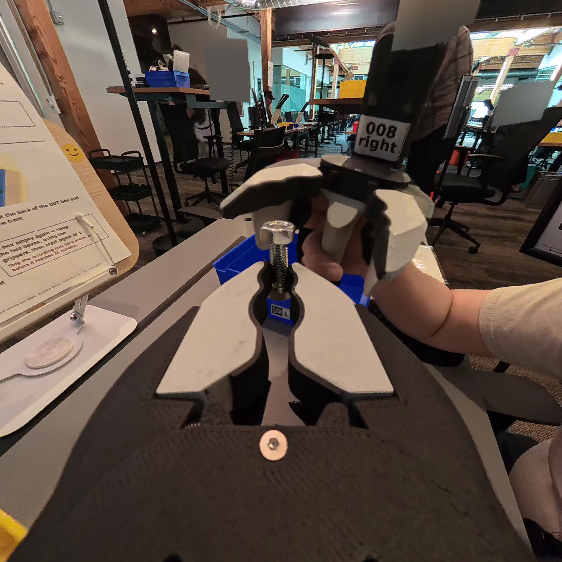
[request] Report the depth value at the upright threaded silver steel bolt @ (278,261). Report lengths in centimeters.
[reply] The upright threaded silver steel bolt @ (278,261) sits about 12.4 cm away.
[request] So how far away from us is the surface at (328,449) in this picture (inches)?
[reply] It's 1.9 in away.
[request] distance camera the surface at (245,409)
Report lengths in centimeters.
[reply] Estimated at 33.5 cm.
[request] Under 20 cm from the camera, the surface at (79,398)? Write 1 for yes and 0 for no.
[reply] 0
